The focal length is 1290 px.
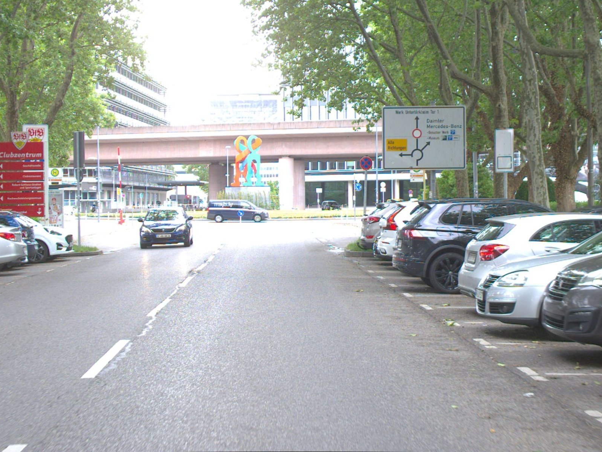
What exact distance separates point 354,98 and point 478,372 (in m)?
42.5

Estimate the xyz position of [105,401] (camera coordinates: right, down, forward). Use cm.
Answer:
(-151, 135, 998)

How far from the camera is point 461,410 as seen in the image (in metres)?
9.68

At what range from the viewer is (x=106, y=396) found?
1033 centimetres

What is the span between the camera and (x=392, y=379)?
11338 millimetres

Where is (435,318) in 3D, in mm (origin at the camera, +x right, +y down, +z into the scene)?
(1805, 1240, 17381)

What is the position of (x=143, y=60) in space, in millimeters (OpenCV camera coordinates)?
(-7039, -7326, 57389)

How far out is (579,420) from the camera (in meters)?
9.23

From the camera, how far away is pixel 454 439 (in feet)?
28.2

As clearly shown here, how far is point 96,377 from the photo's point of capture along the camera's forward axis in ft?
37.0

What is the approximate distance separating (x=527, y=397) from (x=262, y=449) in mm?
3078

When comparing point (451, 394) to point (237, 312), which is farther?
point (237, 312)

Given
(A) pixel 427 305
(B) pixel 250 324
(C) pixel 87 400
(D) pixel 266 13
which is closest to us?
(C) pixel 87 400

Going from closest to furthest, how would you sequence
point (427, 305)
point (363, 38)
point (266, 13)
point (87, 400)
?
point (87, 400) → point (427, 305) → point (266, 13) → point (363, 38)

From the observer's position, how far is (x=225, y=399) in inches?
400

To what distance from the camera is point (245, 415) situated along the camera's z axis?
9484mm

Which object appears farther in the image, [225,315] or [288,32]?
[288,32]

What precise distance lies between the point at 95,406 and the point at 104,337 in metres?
5.14

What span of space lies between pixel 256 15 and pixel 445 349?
37.0 metres

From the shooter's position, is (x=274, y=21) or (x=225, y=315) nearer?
(x=225, y=315)

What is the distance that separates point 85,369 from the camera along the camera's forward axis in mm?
11966

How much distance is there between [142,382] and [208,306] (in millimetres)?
8019

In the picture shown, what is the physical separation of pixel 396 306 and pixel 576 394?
896cm
